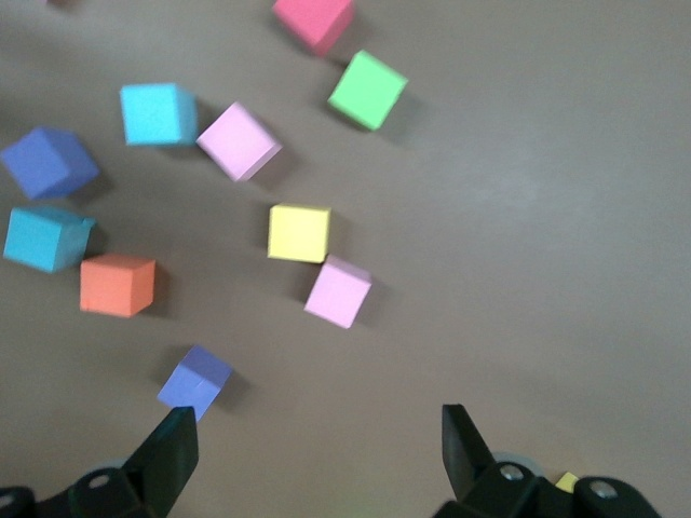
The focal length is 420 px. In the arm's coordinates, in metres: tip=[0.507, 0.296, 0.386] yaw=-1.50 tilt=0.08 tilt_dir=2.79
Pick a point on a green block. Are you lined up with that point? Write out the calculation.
Green block: at (368, 91)
Where the gripper would land: (346, 248)
Error right in the image ≈ 0.028 m
Error up in the image ≈ 0.183 m
Image right, in the arm's axes = (cos(yaw), sin(yaw)) = (cos(-1.50), sin(-1.50)) = (0.071, -0.997)
Image up, in the arm's axes = (-sin(yaw), cos(yaw)) = (0.997, 0.071)
Move = error right × image right + error up × image up = 0.028 × (0.071, -0.997) + 0.183 × (0.997, 0.071) = (0.184, -0.015) m
Target = tip + move = (0.507, 0.296) + (0.184, -0.015) = (0.691, 0.281) m
Distance to move = √(0.184² + (-0.015)²) = 0.185 m
Lined up (within 0.02 m)? 0.185 ≥ 0.02, so no
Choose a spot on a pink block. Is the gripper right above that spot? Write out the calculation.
Pink block: at (235, 140)
Where the gripper would land: (346, 248)
Error right in the image ≈ -0.120 m
Error up in the image ≈ 0.134 m
Image right, in the arm's axes = (cos(yaw), sin(yaw)) = (cos(-1.50), sin(-1.50)) = (0.071, -0.997)
Image up, in the arm's axes = (-sin(yaw), cos(yaw)) = (0.997, 0.071)
Move = error right × image right + error up × image up = -0.120 × (0.071, -0.997) + 0.134 × (0.997, 0.071) = (0.125, 0.129) m
Target = tip + move = (0.507, 0.296) + (0.125, 0.129) = (0.632, 0.425) m
Distance to move = √(0.125² + 0.129²) = 0.180 m
Lined up (within 0.02 m)? 0.180 ≥ 0.02, so no
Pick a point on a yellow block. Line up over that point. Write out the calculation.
Yellow block: at (298, 227)
Where the gripper would land: (346, 248)
Error right in the image ≈ -0.054 m
Error up in the image ≈ 0.037 m
Image right, in the arm's axes = (cos(yaw), sin(yaw)) = (cos(-1.50), sin(-1.50)) = (0.071, -0.997)
Image up, in the arm's axes = (-sin(yaw), cos(yaw)) = (0.997, 0.071)
Move = error right × image right + error up × image up = -0.054 × (0.071, -0.997) + 0.037 × (0.997, 0.071) = (0.033, 0.056) m
Target = tip + move = (0.507, 0.296) + (0.033, 0.056) = (0.540, 0.352) m
Distance to move = √(0.033² + 0.056²) = 0.065 m
Already lined up (within 0.02 m)? 0.065 ≥ 0.02, so no
